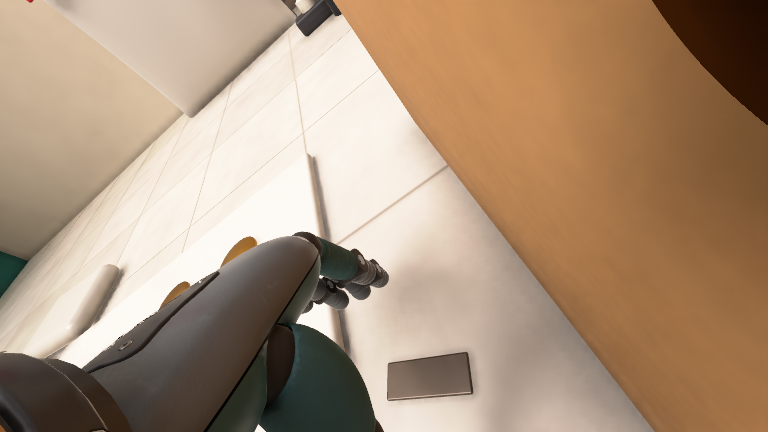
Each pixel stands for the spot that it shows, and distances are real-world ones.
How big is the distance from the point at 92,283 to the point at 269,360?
81.4 centimetres

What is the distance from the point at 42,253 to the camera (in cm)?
171.7

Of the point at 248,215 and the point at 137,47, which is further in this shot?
the point at 137,47

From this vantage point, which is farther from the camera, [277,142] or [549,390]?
[277,142]

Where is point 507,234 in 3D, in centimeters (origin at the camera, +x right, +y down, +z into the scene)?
(6.9, 1.0, 17.8)

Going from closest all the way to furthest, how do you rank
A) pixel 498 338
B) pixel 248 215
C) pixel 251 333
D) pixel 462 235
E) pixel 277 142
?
pixel 251 333
pixel 498 338
pixel 462 235
pixel 248 215
pixel 277 142

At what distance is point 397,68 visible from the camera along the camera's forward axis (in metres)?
0.139

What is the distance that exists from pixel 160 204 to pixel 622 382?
1.010m

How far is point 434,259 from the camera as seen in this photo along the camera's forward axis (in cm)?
25.6

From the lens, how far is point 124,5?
990mm

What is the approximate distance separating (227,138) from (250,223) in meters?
0.496

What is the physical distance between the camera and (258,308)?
9.0 cm

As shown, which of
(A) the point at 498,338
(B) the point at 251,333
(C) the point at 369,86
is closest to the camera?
(B) the point at 251,333

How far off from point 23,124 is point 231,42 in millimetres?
1150

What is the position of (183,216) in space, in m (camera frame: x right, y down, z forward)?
(-0.431, 0.001, 0.684)

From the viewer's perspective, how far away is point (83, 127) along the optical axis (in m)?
1.519

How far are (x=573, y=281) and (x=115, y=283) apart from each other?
0.895 metres

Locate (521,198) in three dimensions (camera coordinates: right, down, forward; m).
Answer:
(0.030, -0.004, 0.070)

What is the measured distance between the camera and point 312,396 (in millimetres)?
87

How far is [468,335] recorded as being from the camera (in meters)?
0.208

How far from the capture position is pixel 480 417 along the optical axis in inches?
7.06

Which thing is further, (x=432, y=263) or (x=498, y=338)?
(x=432, y=263)

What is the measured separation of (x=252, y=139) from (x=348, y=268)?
0.637m
